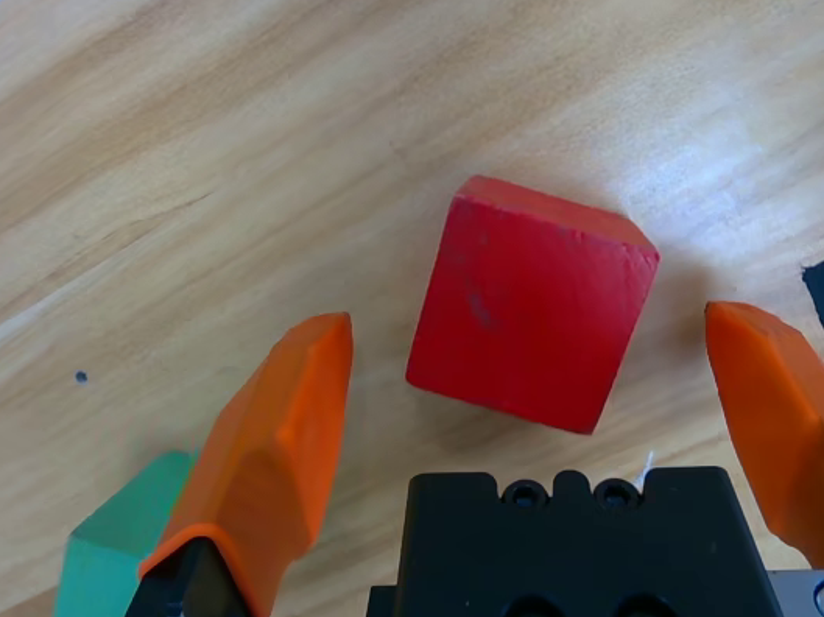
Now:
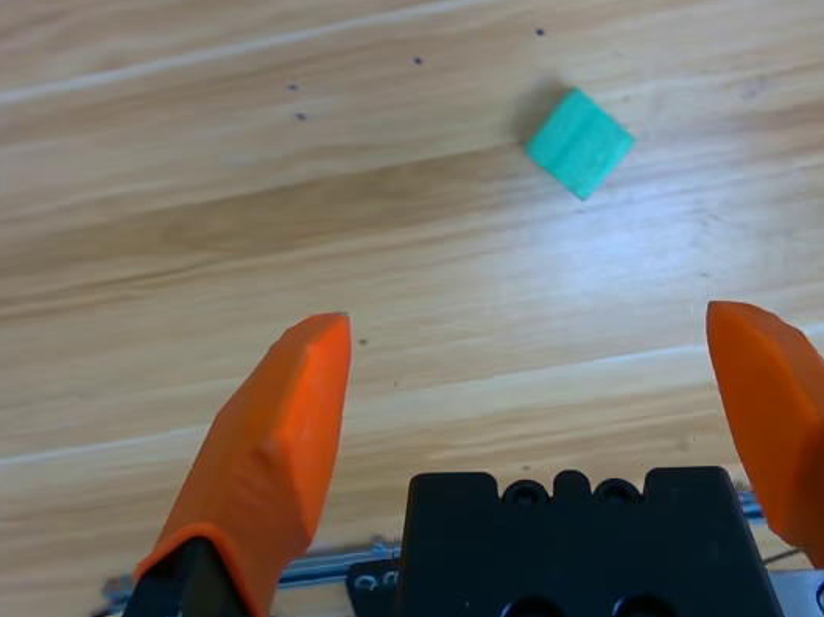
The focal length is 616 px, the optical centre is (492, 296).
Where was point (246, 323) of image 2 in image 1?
out of view
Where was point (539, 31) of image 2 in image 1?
[80, 376]
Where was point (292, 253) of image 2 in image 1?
out of view
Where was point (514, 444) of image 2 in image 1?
out of view
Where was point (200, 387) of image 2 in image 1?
out of view
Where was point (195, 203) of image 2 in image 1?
out of view
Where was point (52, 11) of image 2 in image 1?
out of view
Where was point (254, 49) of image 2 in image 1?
out of view
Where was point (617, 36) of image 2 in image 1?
[205, 345]
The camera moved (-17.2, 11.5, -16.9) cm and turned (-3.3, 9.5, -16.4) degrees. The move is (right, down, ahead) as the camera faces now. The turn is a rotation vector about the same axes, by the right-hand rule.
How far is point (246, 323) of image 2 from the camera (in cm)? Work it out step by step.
Match in image 1: out of view, so can't triangulate
Estimated depth ≈ 37.7 cm
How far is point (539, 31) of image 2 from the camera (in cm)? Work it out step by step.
Match in image 1: (80, 376)
Lens distortion: small
Corrected for the turn = (80, 376) rotated by (3.3, -9.5, 16.4) degrees = (-88, 197)
Disparity in x = -88 - 539 = -627 px
Pixels from centre = -88 - 492 = -580 px
Depth = (focal length * move right - pixels from centre * move ahead) / disparity = (616 * (-17.2) - (-580) * (-16.9)) / (-627) = (-10595.2 - 9802) / (-627) = -20397.2 / (-627) = 32.5 cm
